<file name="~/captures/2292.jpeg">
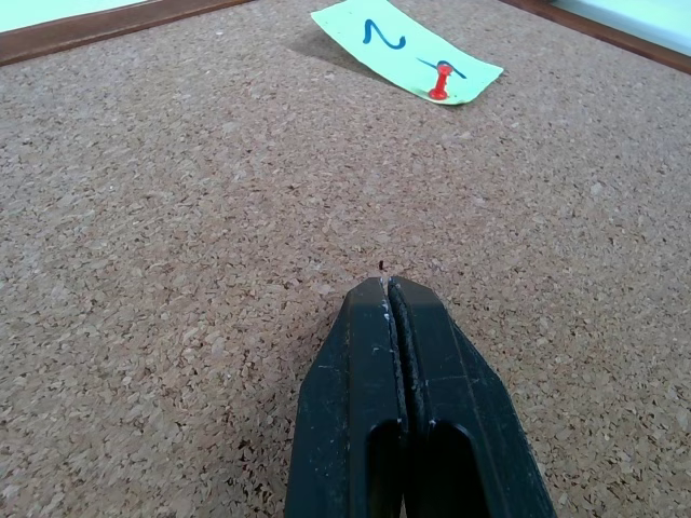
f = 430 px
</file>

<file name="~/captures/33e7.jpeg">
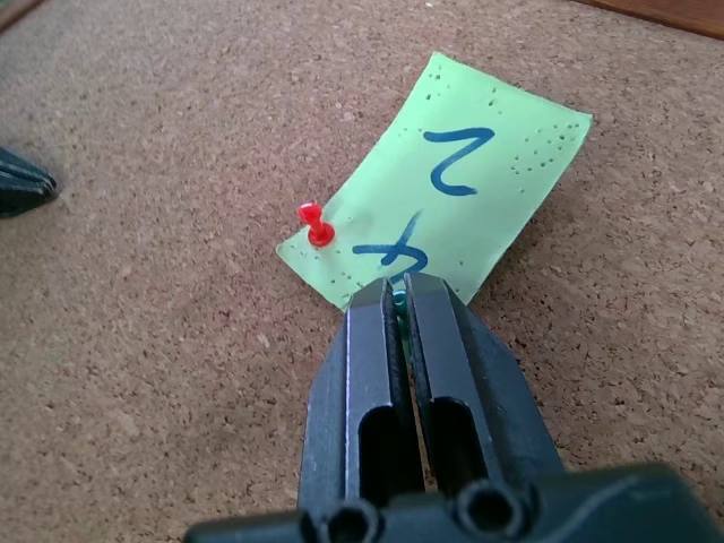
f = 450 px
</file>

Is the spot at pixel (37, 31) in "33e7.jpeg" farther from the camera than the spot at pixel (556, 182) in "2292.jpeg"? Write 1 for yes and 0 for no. 1
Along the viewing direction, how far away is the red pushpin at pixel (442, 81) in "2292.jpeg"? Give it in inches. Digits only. 7.0
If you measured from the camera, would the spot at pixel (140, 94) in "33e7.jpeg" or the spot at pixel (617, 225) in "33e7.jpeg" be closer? spot at pixel (617, 225) in "33e7.jpeg"
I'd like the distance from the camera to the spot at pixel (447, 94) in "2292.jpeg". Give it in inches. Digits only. 6.8
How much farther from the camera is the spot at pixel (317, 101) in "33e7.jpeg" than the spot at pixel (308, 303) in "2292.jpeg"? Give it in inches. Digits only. 2.0
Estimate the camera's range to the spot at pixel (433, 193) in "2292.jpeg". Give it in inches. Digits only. 5.3
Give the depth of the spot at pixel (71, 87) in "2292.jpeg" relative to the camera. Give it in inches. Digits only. 5.9
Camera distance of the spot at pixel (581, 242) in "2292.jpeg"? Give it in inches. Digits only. 5.1
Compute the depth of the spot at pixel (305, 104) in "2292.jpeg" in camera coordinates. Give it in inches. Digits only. 6.2
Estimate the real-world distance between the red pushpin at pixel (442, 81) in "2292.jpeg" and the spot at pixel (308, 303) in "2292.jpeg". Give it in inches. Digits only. 4.8
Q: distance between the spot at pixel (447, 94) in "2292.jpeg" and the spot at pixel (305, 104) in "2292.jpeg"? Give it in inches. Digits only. 2.3
